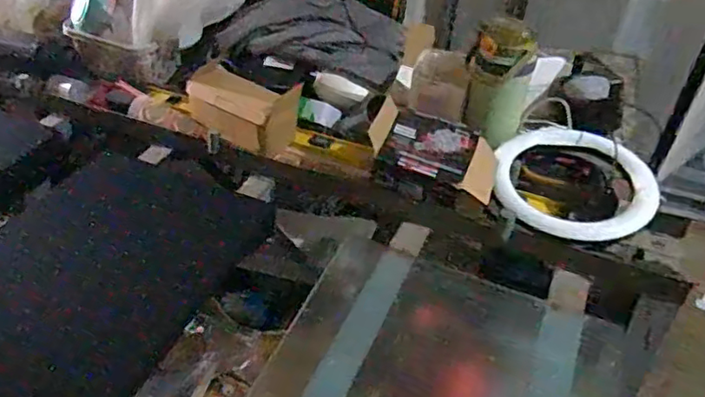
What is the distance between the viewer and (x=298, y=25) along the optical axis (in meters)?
1.249

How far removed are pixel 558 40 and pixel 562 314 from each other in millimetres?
1599

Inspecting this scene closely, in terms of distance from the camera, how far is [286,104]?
3.513ft

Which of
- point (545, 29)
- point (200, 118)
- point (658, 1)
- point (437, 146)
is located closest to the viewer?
point (437, 146)

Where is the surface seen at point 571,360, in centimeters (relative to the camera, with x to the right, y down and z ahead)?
(27.8, 21.1, 83.0)

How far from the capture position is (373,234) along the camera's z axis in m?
1.015

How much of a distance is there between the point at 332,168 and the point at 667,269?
1.778 feet

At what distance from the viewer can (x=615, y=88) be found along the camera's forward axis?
1168 mm

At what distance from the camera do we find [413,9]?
7.782ft

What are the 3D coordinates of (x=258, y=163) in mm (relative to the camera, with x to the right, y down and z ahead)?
(-186, -69, 1095)

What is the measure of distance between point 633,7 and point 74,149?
1.855 m

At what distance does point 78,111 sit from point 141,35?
0.743 feet

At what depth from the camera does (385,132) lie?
1010 mm

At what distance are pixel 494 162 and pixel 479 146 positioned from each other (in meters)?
0.036

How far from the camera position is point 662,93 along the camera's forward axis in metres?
2.168

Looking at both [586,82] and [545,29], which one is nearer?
[586,82]

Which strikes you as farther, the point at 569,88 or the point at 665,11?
the point at 665,11

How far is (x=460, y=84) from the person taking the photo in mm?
1128

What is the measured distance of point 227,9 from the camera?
1.201m

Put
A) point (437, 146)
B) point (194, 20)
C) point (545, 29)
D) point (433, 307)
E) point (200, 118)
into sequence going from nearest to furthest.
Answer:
point (433, 307), point (437, 146), point (200, 118), point (194, 20), point (545, 29)

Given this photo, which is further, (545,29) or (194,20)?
(545,29)

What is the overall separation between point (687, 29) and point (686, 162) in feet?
1.627

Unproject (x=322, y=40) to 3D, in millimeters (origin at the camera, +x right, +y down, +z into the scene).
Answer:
(-69, -342, 1226)
